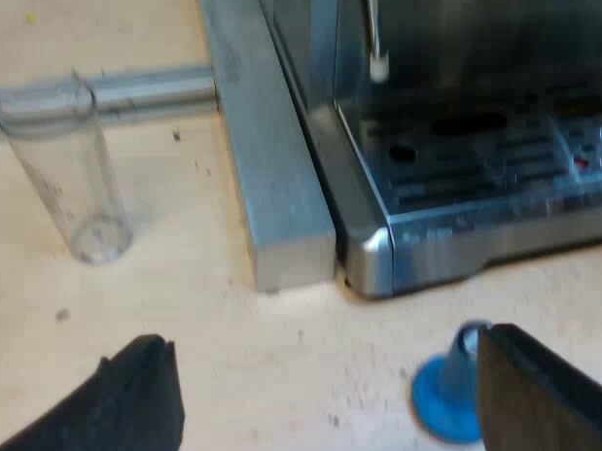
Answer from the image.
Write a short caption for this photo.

Gripper near a coffee machine

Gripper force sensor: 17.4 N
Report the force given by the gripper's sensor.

17.4 N

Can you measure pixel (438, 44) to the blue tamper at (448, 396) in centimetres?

23.1

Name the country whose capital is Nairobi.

Kenya

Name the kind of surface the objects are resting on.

A pale, wood-coloured tabletop

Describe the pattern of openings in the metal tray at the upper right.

It has rows of elongated slots, along with some larger rounded holes.

